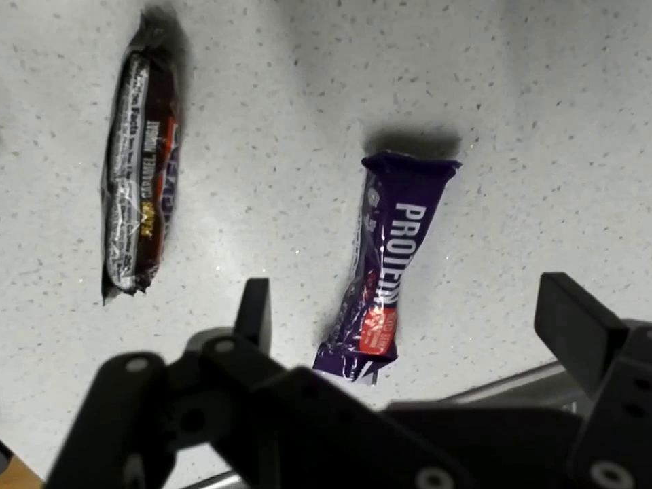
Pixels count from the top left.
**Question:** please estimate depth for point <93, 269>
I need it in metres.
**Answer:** 0.268 meters.

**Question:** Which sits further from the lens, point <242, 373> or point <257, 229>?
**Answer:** Point <257, 229>.

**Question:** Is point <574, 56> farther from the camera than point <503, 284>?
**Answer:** No.

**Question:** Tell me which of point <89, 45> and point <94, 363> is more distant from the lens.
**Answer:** Point <94, 363>.

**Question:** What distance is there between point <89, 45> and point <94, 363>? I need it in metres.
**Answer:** 0.183 meters.

